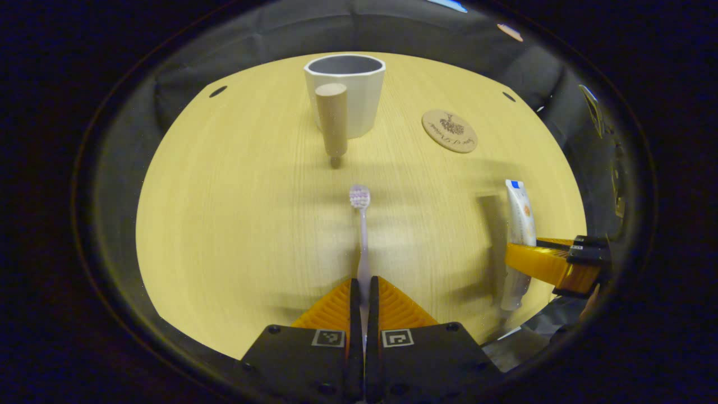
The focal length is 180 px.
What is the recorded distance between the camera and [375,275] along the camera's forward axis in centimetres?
15.9

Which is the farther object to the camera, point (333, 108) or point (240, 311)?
point (240, 311)

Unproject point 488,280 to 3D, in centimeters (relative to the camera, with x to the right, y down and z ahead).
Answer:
(15.9, 10.4, 16.2)

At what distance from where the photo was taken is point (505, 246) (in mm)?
177

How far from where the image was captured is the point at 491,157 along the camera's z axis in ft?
0.719

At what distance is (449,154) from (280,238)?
0.765ft

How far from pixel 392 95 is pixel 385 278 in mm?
298

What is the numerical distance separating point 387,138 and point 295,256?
0.605 feet

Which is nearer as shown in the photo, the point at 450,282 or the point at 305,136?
the point at 450,282

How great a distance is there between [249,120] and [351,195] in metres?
0.215

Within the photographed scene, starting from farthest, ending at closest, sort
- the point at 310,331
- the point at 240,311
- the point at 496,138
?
the point at 496,138, the point at 240,311, the point at 310,331

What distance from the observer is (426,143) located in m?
0.211

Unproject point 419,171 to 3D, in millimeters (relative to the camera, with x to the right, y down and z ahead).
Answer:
(68, -46, 196)

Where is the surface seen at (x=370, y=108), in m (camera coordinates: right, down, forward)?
(0.011, -0.119, 0.165)

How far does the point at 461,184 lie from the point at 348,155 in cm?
14.3

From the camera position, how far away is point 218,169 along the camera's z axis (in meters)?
0.180

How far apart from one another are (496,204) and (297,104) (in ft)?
1.084

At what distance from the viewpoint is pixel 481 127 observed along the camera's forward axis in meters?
0.239

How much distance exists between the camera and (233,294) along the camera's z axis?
0.137m

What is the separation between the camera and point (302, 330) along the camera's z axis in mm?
65

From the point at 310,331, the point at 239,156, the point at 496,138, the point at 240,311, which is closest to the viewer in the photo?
the point at 310,331

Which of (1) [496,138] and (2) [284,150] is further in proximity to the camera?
(1) [496,138]

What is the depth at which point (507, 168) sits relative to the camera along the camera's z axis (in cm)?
21.7
